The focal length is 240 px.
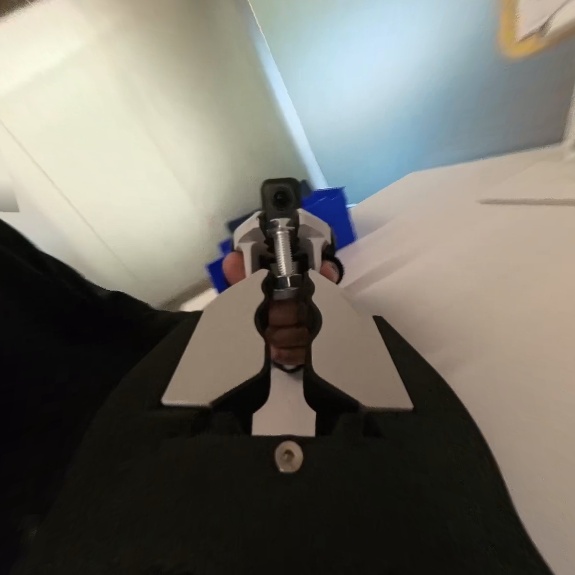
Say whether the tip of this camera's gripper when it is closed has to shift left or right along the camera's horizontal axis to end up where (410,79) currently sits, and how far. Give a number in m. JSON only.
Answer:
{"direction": "right", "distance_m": 0.292}

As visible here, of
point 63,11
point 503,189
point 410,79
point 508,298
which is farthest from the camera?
point 63,11

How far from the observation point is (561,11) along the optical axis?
273 millimetres

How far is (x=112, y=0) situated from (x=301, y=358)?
5.271ft

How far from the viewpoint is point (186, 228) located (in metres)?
1.29

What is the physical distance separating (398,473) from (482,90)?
67.0 cm

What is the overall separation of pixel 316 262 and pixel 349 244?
32.6 centimetres

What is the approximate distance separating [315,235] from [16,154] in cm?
156.6

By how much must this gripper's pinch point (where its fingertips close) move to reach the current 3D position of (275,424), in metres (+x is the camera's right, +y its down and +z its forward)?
(-0.009, 0.125, 0.059)

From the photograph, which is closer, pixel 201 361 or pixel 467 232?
pixel 201 361

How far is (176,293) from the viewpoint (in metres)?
1.37

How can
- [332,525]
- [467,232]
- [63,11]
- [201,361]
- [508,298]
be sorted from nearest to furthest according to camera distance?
[332,525]
[201,361]
[508,298]
[467,232]
[63,11]

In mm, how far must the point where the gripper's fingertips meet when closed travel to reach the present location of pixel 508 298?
190

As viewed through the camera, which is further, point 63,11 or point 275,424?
point 63,11

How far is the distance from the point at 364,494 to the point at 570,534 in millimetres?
126

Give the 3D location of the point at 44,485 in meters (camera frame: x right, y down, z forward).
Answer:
(-0.196, 0.159, 0.194)

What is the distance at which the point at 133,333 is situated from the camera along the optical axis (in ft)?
1.05

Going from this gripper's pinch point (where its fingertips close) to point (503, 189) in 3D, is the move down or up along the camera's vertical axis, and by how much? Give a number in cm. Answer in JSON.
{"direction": "up", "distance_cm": 12.9}

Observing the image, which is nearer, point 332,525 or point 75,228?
point 332,525

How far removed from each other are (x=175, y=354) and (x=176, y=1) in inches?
63.08

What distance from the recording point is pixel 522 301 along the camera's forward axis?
0.19 m

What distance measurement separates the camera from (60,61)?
991mm

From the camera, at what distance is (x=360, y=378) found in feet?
0.22

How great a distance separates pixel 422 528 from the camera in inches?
1.57

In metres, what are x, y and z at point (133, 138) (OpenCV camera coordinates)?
(-0.717, -0.691, 1.121)

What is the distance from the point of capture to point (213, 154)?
1.22 metres

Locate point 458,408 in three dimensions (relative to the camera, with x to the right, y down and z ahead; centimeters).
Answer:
(4.3, 3.1, 6.1)
